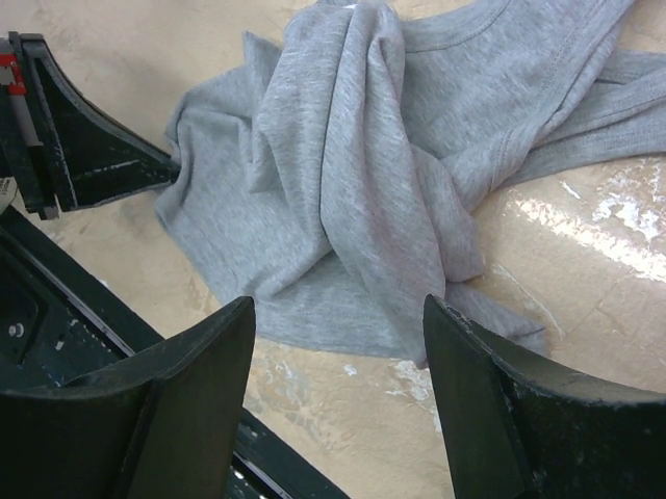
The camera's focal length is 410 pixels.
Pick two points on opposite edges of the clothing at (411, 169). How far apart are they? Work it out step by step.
Real size ≈ 20.6 cm
Endpoints: (411, 21), (411, 358)
Apparent size = 358 − 21 = 337 px
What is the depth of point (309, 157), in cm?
21.0
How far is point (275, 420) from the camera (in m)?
0.284
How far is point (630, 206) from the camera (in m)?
0.205
